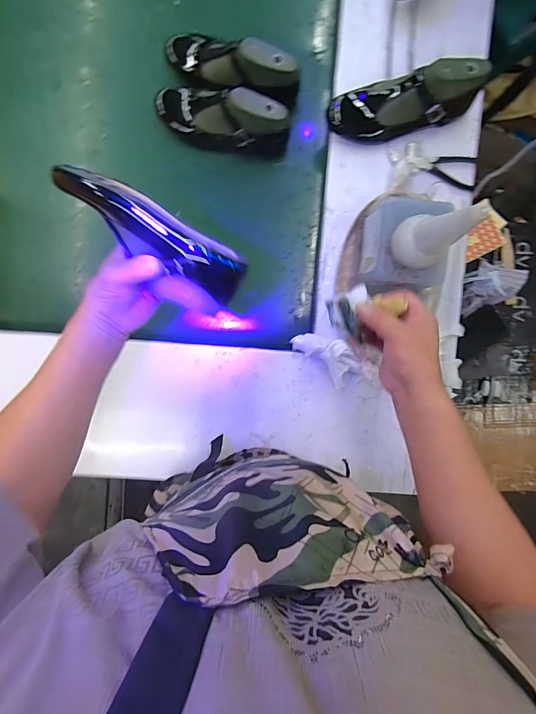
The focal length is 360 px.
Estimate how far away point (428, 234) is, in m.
0.43
